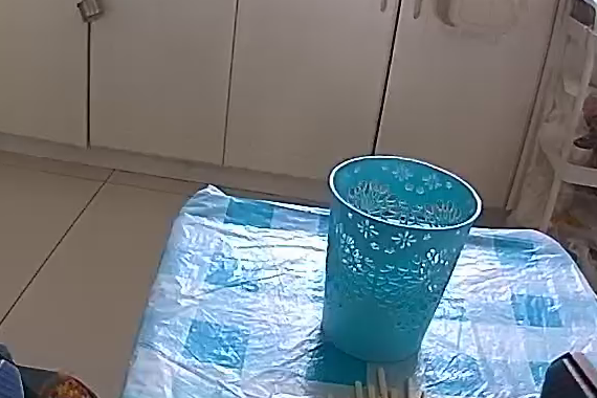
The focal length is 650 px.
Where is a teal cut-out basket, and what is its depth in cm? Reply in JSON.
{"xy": [384, 288], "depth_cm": 53.4}
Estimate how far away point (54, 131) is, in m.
1.672
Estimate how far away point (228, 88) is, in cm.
156.1
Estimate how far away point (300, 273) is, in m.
0.691
